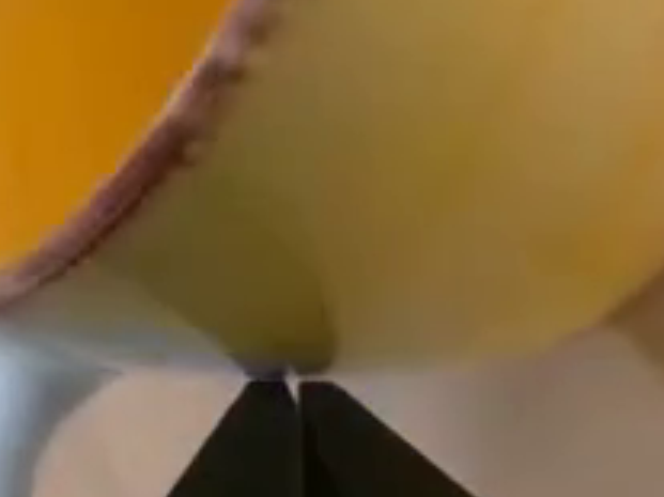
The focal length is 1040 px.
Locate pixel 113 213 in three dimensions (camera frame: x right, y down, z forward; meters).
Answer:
(-0.016, -0.003, 0.074)

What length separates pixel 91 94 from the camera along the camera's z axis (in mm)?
135

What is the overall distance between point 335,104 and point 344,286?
20 mm

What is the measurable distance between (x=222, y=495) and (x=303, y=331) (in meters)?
0.021

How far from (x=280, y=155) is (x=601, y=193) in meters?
0.044

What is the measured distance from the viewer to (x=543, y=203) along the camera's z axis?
0.100 meters

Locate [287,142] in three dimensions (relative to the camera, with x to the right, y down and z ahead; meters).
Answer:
(-0.004, -0.008, 0.076)

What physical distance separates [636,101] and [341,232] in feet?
0.122

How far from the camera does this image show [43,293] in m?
0.079

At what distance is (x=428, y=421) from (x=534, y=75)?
9.3 centimetres

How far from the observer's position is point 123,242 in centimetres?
7.6

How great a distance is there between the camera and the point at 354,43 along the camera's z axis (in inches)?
2.94

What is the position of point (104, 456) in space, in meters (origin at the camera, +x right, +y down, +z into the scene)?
(-0.049, 0.044, 0.217)

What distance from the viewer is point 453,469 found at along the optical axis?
168mm

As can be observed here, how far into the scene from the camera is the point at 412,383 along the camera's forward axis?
0.176 meters

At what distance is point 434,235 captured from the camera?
3.67 inches

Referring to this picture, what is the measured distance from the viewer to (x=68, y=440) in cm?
22.6
